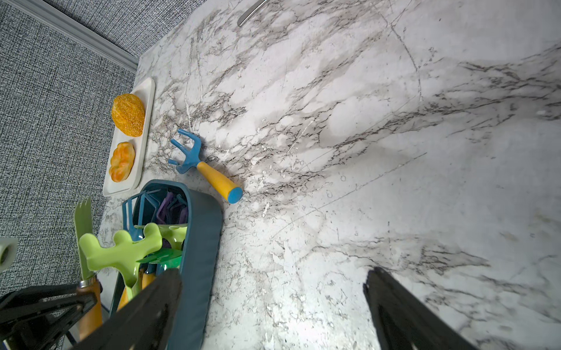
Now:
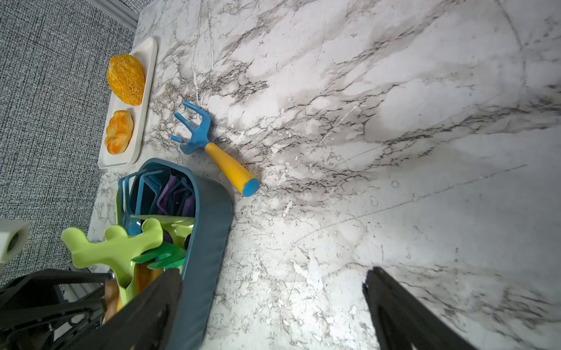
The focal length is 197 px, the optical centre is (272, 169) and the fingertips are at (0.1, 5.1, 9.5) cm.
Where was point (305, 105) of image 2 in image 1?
[275, 124]
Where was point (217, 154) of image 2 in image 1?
[207, 170]
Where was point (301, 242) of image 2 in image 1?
[277, 236]
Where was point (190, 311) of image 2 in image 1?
[188, 310]
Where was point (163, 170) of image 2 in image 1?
[161, 189]
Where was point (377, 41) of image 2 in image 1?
[324, 70]
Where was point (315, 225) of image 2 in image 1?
[288, 220]
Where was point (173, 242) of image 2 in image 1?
[171, 247]
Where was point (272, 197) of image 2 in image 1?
[253, 202]
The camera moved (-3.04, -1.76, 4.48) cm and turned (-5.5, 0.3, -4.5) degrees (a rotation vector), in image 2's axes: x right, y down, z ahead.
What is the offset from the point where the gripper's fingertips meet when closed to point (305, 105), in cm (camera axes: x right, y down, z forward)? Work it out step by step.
In image 1: (275, 124)
Lens distortion: small
With the camera's turn undone = (275, 124) rotated by (5.5, -0.3, 4.5) degrees = (278, 104)
Shift in x = 278 − 305 = -27 px
Pixels from centre = 278 − 272 = 6 px
Depth = (focal length × move right − pixels from centre × move ahead) ÷ shift = (197 × (-3.04) − 6 × 4.48) ÷ (-27) = (-598.88 − 26.88) ÷ (-27) = -625.76 ÷ (-27) = 23.2 cm
Right of the camera ≈ 3.8 cm
Down from the camera ≈ -7.0 cm
From the fingertips = (right, down, depth) − fingertips = (3.8, -7.0, 23.2) − (0.1, 5.1, 9.5) = (3.7, -12.1, 13.7) cm
Between the fingers? no
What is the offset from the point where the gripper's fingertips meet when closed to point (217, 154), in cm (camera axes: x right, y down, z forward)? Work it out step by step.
In image 1: (207, 170)
Lens distortion: small
With the camera's turn undone = (207, 170) rotated by (5.5, -0.3, 4.5) degrees = (206, 146)
Shift in x = 206 − 217 = -11 px
Pixels from centre = 206 − 272 = -66 px
Depth = (focal length × move right − pixels from centre × move ahead) ÷ shift = (197 × (-3.04) − (-66) × 4.48) ÷ (-11) = (-598.88 − (-295.68)) ÷ (-11) = -303.2 ÷ (-11) = 27.6 cm
Right of the camera = (x − centre x) × depth ÷ focal length = (217 − 272) × 27.6 ÷ 197 = -7.7 cm
Down from the camera = (y − centre y) × depth ÷ focal length = (154 − 169) × 27.6 ÷ 197 = -2.1 cm
From the fingertips = (right, down, depth) − fingertips = (-7.7, -2.1, 27.6) − (0.1, 5.1, 9.5) = (-7.8, -7.2, 18.1) cm
Between the fingers? no
